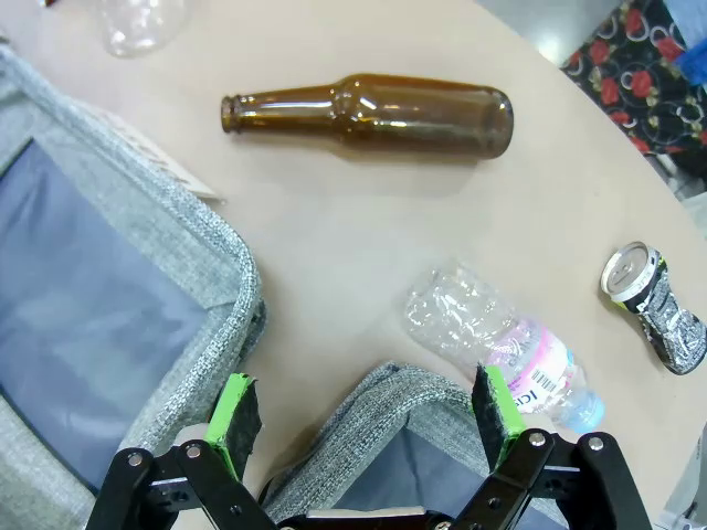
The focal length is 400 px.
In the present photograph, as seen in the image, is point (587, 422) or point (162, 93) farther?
point (162, 93)

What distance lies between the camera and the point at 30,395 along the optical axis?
214mm

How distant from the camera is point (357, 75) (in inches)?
9.45

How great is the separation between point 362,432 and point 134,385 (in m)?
0.160

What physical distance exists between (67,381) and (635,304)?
0.419m

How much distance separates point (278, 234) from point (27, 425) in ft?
0.784

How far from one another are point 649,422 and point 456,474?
215mm

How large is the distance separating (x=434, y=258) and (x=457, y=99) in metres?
0.111

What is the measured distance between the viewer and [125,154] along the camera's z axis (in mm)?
171

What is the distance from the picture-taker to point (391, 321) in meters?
0.268

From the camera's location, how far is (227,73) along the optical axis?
27.2cm

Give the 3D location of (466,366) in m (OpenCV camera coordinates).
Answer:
(0.077, 0.064, 0.263)

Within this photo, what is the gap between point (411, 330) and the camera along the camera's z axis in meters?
0.268

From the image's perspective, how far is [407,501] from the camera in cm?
24.2

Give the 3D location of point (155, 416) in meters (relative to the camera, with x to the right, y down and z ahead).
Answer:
(-0.082, 0.059, 0.144)

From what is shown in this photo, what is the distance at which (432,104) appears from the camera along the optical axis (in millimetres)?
241

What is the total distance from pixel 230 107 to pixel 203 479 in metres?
0.223

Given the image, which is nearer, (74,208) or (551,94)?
(74,208)

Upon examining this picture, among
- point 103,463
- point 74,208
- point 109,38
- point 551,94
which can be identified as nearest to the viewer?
point 103,463

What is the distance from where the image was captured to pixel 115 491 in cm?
7.2

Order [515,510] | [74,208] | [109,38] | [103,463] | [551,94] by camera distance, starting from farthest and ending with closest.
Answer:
[551,94], [109,38], [74,208], [103,463], [515,510]

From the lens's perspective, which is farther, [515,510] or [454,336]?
[454,336]

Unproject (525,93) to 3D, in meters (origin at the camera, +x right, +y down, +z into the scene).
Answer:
(0.153, -0.161, 0.311)
